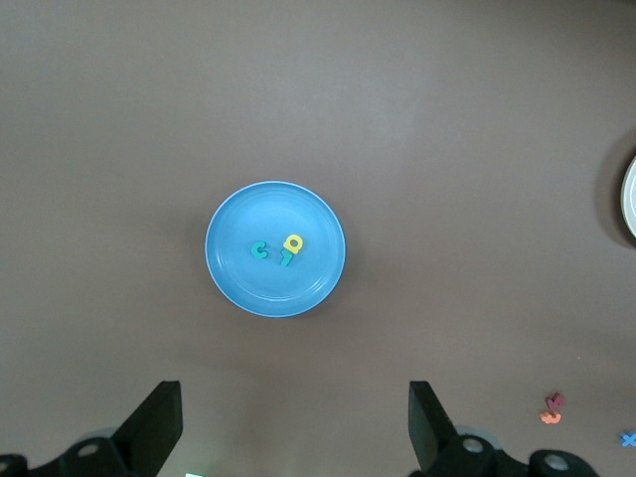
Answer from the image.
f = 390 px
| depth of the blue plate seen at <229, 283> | 0.568 m |
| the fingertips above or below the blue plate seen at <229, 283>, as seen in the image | below |
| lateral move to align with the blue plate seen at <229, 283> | left: 0.126 m |
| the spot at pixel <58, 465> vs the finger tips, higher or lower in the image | lower |
